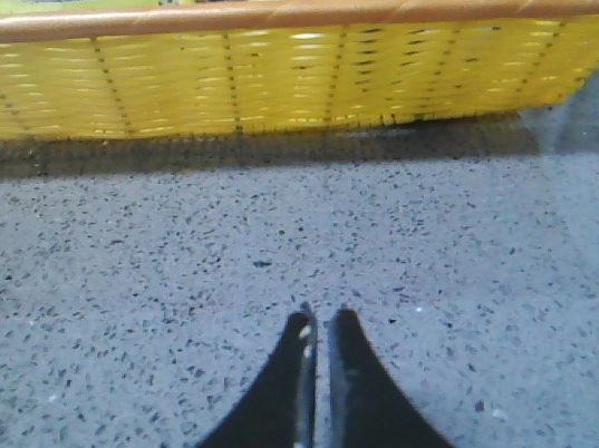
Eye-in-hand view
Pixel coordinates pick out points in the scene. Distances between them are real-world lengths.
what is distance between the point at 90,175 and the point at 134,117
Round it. That's roughly 3 cm.
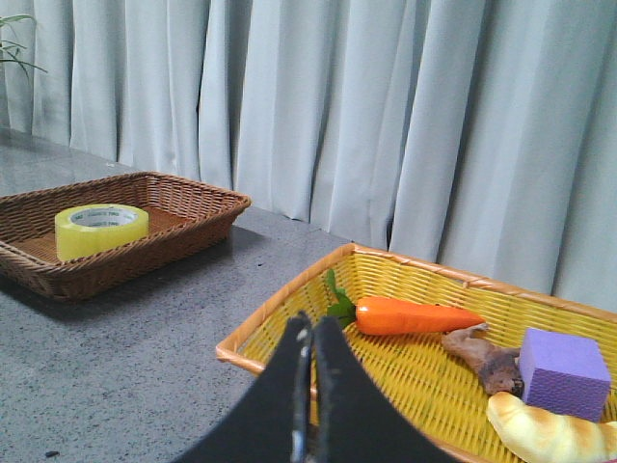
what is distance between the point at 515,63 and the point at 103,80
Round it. That's roughly 86 cm.
